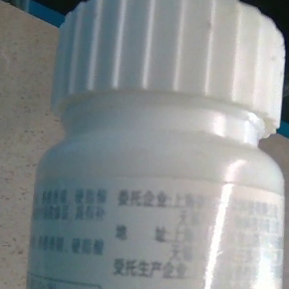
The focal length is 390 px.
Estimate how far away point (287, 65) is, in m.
0.15
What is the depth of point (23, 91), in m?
0.49
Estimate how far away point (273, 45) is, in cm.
6.0
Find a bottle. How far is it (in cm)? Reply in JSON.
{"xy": [157, 209], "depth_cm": 5.0}
